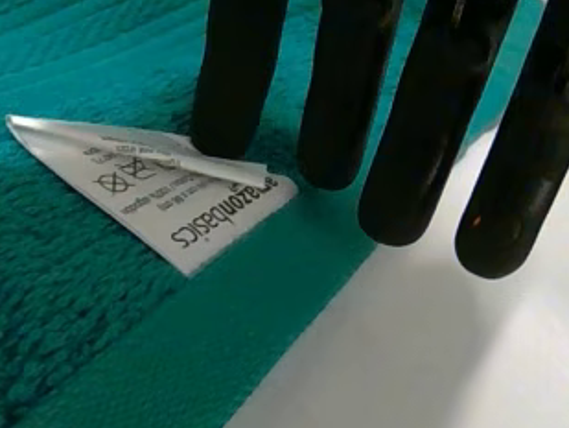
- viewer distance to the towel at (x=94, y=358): 106 millimeters
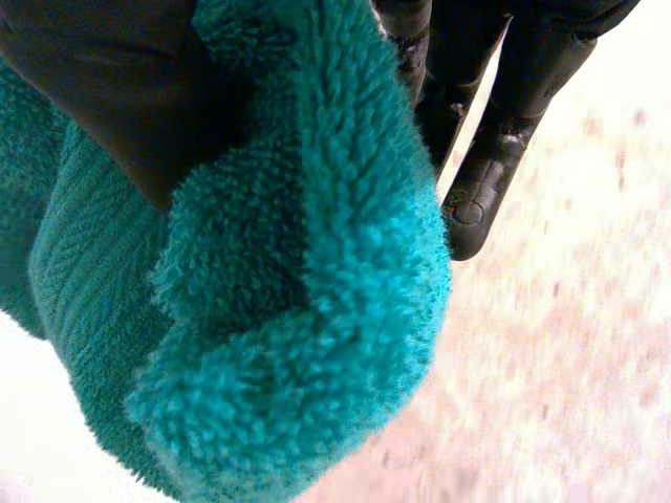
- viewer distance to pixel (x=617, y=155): 461 millimeters
